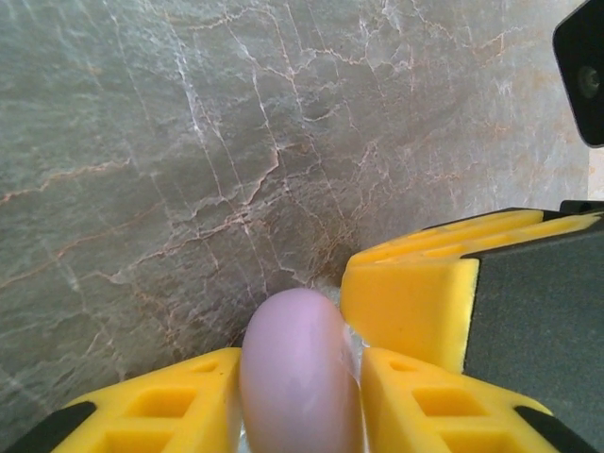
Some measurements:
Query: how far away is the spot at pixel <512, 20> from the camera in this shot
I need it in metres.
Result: Looks like 0.248 metres.
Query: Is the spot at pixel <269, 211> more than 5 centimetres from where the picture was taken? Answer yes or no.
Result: yes
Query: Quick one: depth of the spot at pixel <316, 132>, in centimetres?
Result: Looks like 11.8 centimetres.
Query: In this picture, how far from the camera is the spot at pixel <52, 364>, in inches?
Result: The spot at pixel <52, 364> sits about 2.7 inches away.
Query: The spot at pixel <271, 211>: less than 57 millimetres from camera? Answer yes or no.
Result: no
